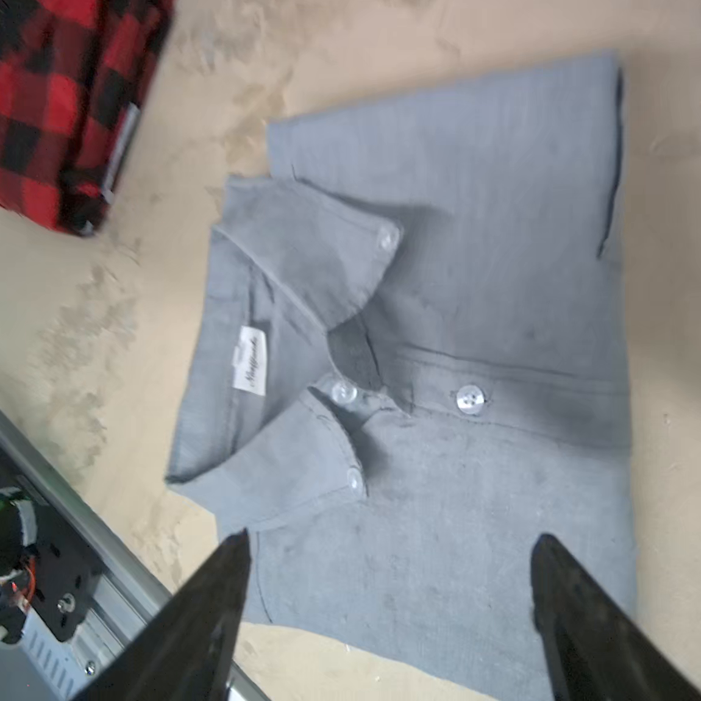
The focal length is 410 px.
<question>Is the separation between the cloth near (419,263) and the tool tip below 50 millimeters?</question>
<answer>Nope</answer>
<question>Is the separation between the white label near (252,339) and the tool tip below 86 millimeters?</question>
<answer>Nope</answer>
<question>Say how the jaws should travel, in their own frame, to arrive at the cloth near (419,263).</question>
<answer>Right by 15 millimeters, then up by 30 millimeters, then forward by 115 millimeters</answer>
